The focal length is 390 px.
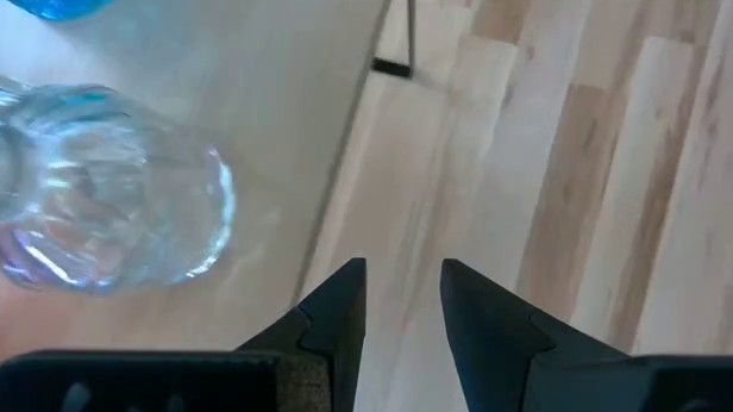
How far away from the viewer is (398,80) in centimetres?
30.4

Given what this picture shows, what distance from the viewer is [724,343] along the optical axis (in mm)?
256

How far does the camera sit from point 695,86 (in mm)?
275

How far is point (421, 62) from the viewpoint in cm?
30.4

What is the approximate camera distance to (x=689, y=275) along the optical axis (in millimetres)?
263

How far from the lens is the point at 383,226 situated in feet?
0.964

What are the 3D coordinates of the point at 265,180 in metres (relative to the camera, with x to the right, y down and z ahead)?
(-0.040, -0.010, 0.155)

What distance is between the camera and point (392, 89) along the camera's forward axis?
0.304m

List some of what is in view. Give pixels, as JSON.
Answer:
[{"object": "clear vase", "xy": [104, 219]}]

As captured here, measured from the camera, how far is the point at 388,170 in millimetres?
298

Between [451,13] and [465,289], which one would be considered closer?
[465,289]

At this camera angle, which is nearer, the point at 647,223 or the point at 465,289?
the point at 465,289

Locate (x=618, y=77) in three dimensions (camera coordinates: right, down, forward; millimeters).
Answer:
(188, -96, 283)

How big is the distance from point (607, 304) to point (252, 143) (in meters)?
0.261

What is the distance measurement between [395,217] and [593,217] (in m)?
0.144

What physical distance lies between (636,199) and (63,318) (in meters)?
0.343

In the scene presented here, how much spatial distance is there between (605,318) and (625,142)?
12.9 cm

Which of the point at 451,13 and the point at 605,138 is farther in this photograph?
the point at 451,13
